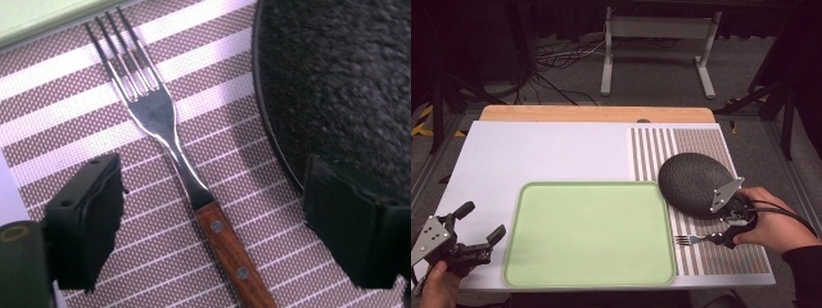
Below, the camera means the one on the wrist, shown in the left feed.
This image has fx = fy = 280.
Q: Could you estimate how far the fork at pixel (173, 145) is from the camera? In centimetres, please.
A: Roughly 14.6 cm.
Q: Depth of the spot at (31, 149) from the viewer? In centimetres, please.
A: Roughly 14.0 cm.
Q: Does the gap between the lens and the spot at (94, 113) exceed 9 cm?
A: Yes.
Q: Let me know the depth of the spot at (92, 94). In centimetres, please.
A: Roughly 14.3 cm.
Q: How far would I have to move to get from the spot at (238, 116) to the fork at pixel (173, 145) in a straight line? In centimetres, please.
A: Roughly 3.8 cm.
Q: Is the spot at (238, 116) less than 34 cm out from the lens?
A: Yes.
